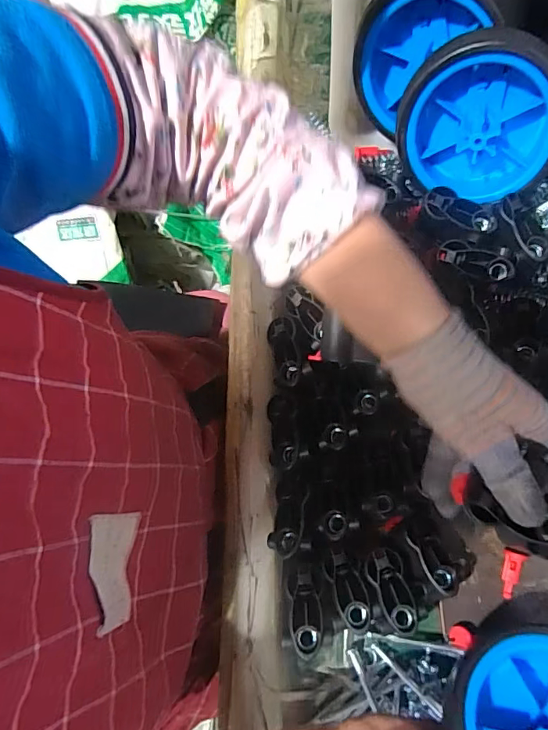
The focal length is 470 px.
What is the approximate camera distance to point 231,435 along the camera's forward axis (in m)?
0.415

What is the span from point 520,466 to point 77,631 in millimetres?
251

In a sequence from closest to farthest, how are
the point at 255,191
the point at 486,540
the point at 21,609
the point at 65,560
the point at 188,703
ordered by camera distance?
the point at 21,609 → the point at 65,560 → the point at 255,191 → the point at 486,540 → the point at 188,703

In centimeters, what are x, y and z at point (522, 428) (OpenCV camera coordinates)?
(15.0, 3.9, 26.3)

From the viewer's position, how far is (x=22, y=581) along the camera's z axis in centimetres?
22.0

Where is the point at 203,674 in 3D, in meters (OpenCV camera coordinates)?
(-0.062, 0.292, 0.442)

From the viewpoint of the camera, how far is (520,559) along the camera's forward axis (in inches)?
14.03

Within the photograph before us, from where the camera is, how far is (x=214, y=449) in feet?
1.395

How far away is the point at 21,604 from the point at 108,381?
121 mm

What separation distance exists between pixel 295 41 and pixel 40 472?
0.532 m

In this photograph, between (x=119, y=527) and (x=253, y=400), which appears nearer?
(x=119, y=527)

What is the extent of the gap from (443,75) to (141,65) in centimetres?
22.7

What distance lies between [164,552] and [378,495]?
0.525 ft

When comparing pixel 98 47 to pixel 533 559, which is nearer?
pixel 98 47

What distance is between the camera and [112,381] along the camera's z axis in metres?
0.294

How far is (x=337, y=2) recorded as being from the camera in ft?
1.174

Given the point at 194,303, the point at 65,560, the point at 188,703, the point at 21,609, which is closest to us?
the point at 21,609

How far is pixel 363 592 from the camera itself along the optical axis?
0.337 m

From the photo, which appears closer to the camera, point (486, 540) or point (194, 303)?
point (486, 540)

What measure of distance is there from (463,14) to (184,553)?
0.464 meters

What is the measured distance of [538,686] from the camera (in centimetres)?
29.6

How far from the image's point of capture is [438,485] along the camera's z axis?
30.8 cm

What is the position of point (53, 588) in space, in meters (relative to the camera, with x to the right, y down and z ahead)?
(-0.104, 0.110, 0.239)
